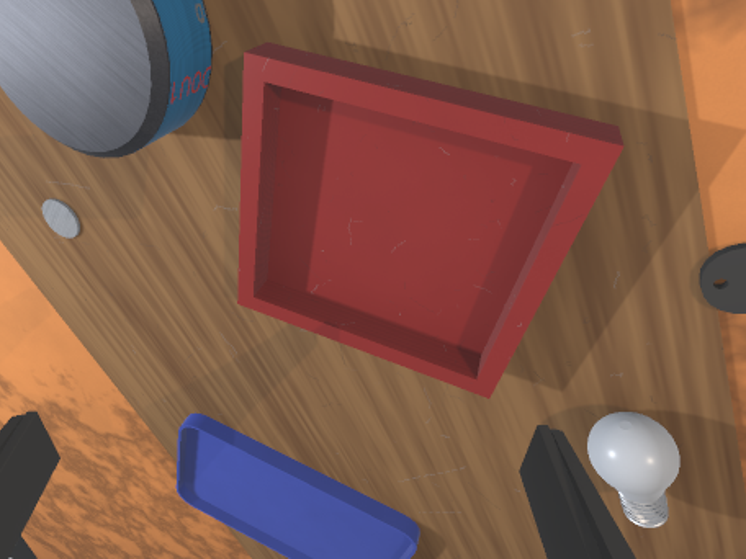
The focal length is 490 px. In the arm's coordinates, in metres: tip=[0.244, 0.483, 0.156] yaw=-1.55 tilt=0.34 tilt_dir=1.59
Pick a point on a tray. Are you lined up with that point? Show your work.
Tray: at (408, 210)
Spot straight below the gripper: (402, 217)
Error right in the image ≈ 0.002 m
Error up in the image ≈ 0.004 m
Image right, in the arm's axes = (cos(yaw), sin(yaw)) = (cos(-1.55), sin(-1.55)) = (0.021, -1.000)
Image up, in the arm's axes = (-sin(yaw), cos(yaw)) = (1.000, 0.021)
Move = error right * image right + error up * image up = 0.002 * (0.021, -1.000) + 0.004 * (1.000, 0.021) = (0.004, -0.002) m
Target = tip + move = (0.244, 0.483) + (0.004, -0.002) = (0.248, 0.481) m
Length of the move = sqrt(0.004^2 + (-0.002)^2) = 0.004 m
Lined up (within 0.02 m)? 0.004 < 0.02, so yes
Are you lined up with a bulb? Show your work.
Bulb: at (635, 463)
Spot straight below the gripper: (402, 217)
Error right in the image ≈ 0.101 m
Error up in the image ≈ -0.069 m
Image right, in the arm's axes = (cos(yaw), sin(yaw)) = (cos(-1.55), sin(-1.55)) = (0.021, -1.000)
Image up, in the arm's axes = (-sin(yaw), cos(yaw)) = (1.000, 0.021)
Move = error right * image right + error up * image up = 0.101 * (0.021, -1.000) + (-0.069) * (1.000, 0.021) = (-0.067, -0.102) m
Target = tip + move = (0.244, 0.483) + (-0.067, -0.102) = (0.177, 0.381) m
Length of the move = sqrt((-0.067)^2 + (-0.102)^2) = 0.122 m
Lined up (within 0.02 m)? 0.122 >= 0.02, so no
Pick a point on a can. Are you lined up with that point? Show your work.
Can: at (95, 51)
Spot straight below the gripper: (402, 217)
Error right in the image ≈ -0.101 m
Error up in the image ≈ 0.059 m
Image right, in the arm's axes = (cos(yaw), sin(yaw)) = (cos(-1.55), sin(-1.55)) = (0.021, -1.000)
Image up, in the arm's axes = (-sin(yaw), cos(yaw)) = (1.000, 0.021)
Move = error right * image right + error up * image up = -0.101 * (0.021, -1.000) + 0.059 * (1.000, 0.021) = (0.057, 0.102) m
Target = tip + move = (0.244, 0.483) + (0.057, 0.102) = (0.301, 0.585) m
Length of the move = sqrt(0.057^2 + 0.102^2) = 0.117 m
Lined up (within 0.02 m)? 0.117 >= 0.02, so no
